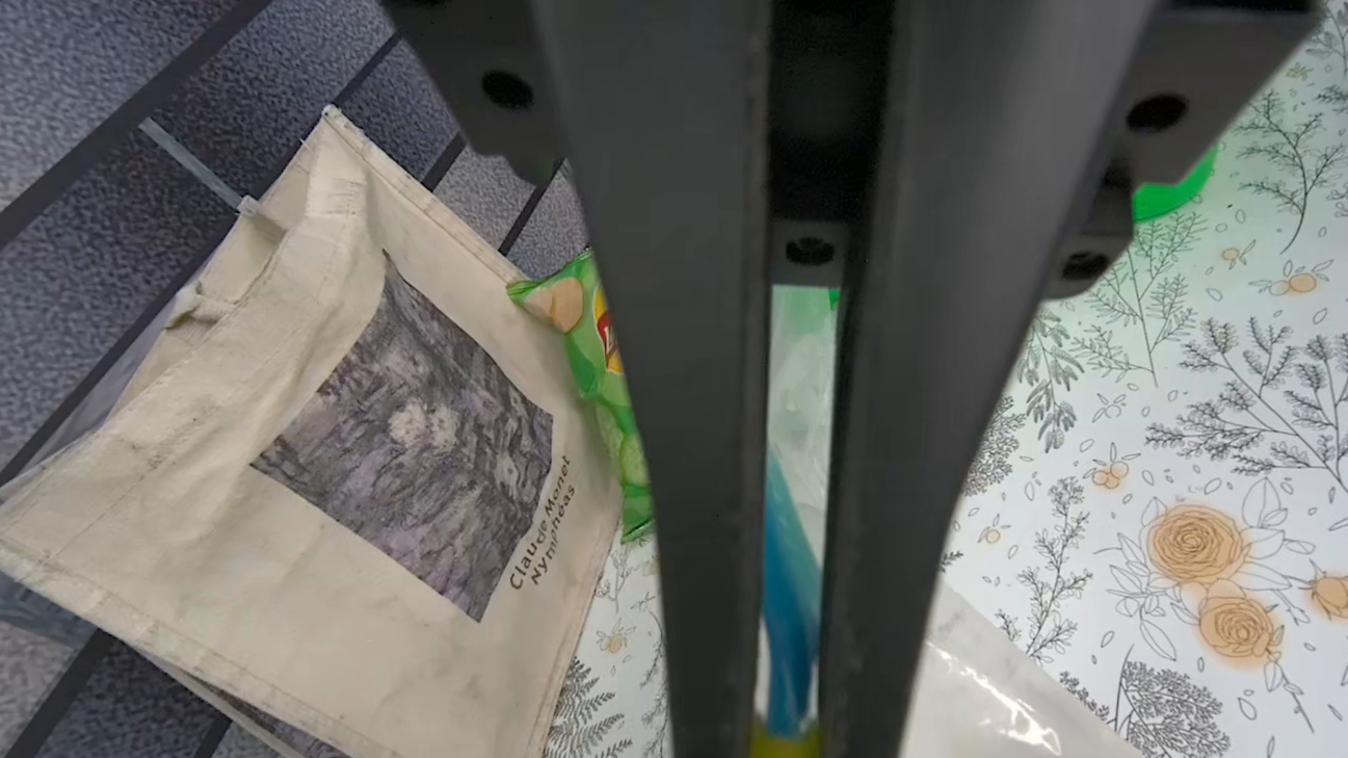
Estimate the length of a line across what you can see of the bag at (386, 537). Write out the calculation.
Real size ≈ 36.7 cm
Edges: (159, 337), (558, 689)
Apparent size = sqrt((558 - 159)^2 + (689 - 337)^2) = 532 px
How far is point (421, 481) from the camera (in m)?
0.408
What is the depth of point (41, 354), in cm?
45.0
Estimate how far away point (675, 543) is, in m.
0.067
